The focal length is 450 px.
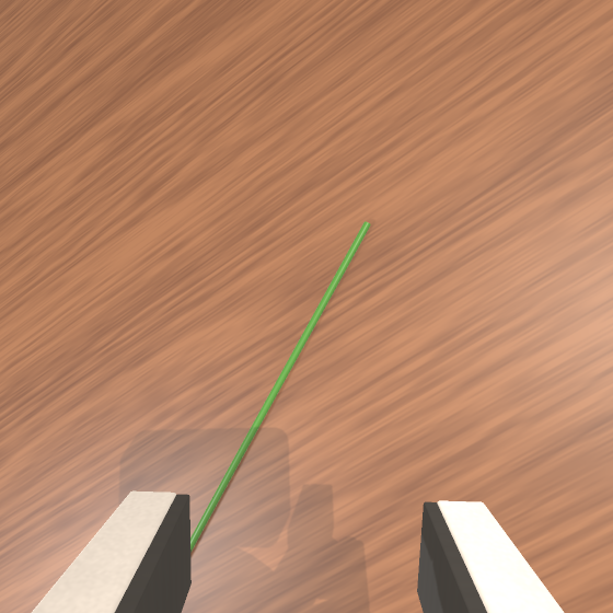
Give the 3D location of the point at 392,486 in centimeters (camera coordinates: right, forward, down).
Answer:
(3.3, 17.5, 7.0)

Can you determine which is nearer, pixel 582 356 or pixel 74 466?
pixel 582 356

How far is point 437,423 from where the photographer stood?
0.17 metres

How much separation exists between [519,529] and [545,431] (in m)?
0.04

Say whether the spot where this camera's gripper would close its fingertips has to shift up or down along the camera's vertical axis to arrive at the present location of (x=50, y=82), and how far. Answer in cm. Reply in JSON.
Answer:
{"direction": "up", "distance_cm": 17.4}

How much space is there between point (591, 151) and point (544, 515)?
0.14 metres

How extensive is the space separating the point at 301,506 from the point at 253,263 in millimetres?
107

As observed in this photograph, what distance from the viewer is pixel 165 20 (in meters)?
0.25

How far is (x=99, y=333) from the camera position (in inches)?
9.00

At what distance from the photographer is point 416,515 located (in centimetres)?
17.0

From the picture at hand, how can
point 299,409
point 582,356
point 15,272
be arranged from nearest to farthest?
1. point 582,356
2. point 299,409
3. point 15,272

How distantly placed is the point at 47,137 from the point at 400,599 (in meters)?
0.29

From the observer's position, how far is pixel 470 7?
0.20 metres

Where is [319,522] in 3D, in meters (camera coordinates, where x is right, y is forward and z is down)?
(0.005, 0.180, 0.087)

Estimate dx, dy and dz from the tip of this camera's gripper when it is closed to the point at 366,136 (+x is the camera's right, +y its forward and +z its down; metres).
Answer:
(0.027, 0.129, -0.116)

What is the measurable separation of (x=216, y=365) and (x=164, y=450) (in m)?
0.05

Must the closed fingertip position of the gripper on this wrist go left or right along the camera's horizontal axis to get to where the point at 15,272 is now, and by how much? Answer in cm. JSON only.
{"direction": "left", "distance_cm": 16.3}

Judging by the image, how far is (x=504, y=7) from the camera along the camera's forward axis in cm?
19.5

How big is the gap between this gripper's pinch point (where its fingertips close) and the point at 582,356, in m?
0.14

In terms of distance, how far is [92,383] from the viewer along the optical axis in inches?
8.83

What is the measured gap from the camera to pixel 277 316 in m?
0.20

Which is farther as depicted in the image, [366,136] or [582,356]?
[366,136]

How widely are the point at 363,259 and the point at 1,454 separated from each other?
210 mm

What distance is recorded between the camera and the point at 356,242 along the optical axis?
19.3 centimetres

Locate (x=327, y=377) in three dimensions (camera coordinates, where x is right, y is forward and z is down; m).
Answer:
(0.009, 0.190, 0.030)

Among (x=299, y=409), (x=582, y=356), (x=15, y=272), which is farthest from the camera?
(x=15, y=272)

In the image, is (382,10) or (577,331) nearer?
(577,331)
